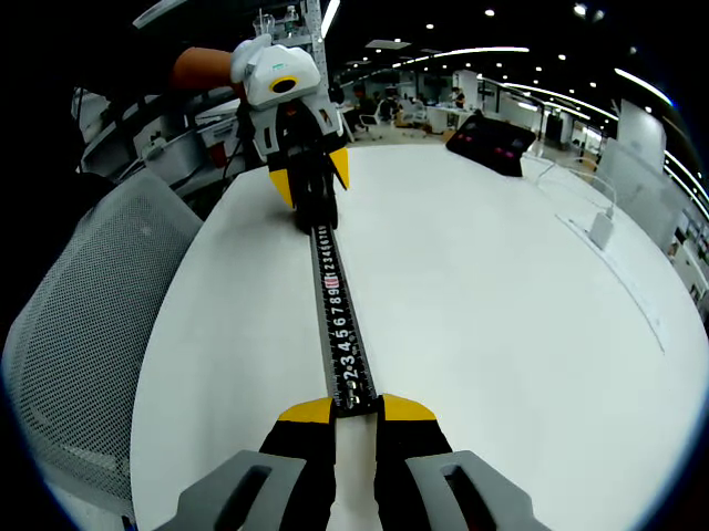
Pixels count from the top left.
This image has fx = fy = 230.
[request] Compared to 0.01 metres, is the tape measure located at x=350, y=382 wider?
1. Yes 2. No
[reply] 1
